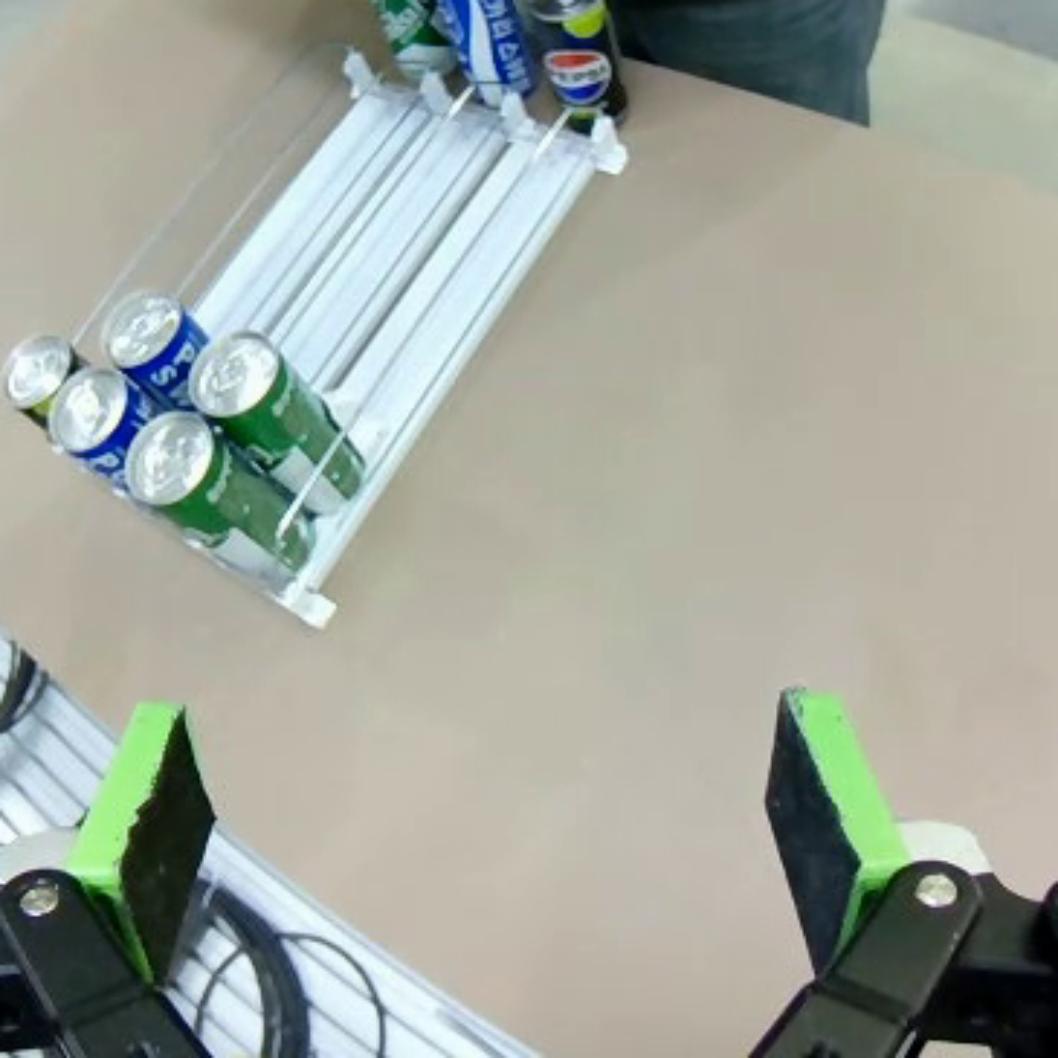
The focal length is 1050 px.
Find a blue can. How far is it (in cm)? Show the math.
Position in the image: (155, 340)
Edges: (133, 380), (185, 314)
Apparent size = sqrt((185 - 133)^2 + (380 - 314)^2) = 84 px
Physical size ≈ 4.7 cm
Distance from the camera = focal length * physical size / apparent size = 1050 * 4.7 / 84 = 58.8 cm
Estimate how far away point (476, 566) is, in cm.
59.9
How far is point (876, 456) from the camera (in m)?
0.569
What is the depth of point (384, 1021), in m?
0.610
